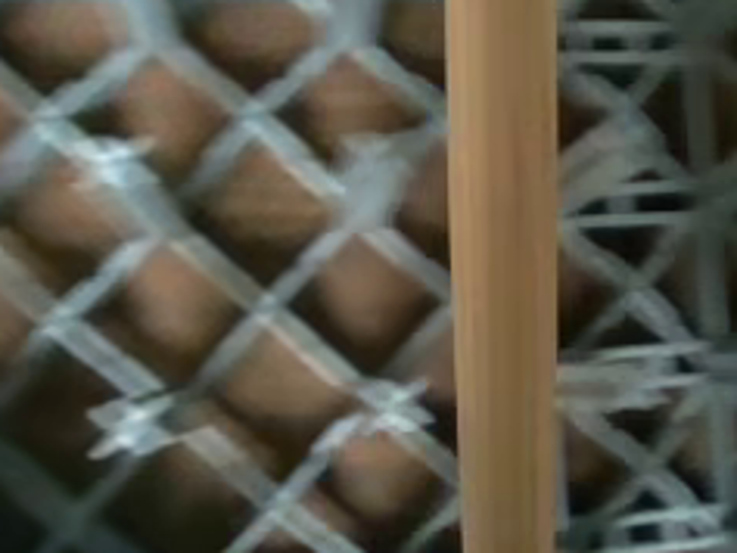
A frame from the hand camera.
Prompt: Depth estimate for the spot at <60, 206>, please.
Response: around 299 millimeters

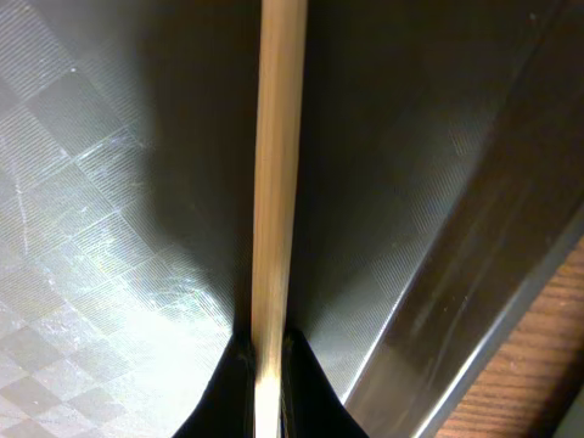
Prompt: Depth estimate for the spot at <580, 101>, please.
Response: around 72 millimeters

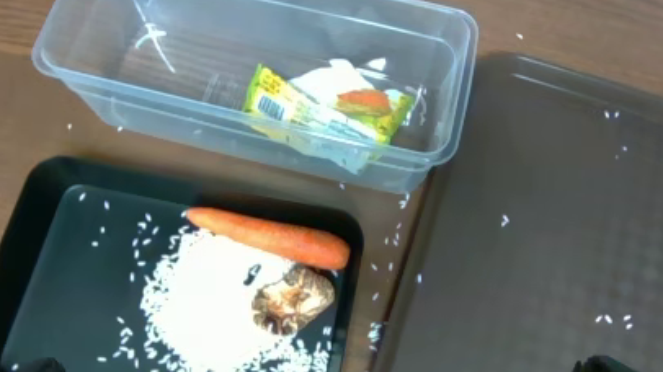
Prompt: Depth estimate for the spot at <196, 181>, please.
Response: around 455 millimeters

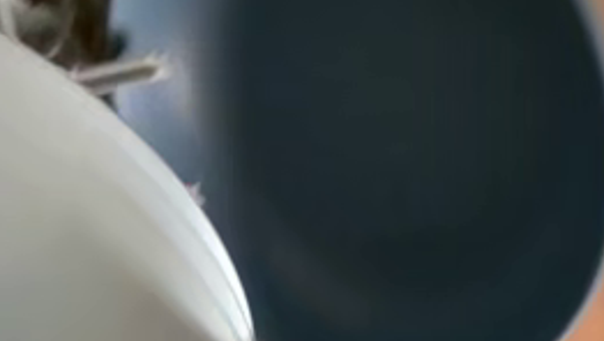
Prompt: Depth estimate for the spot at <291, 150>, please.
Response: around 302 millimeters

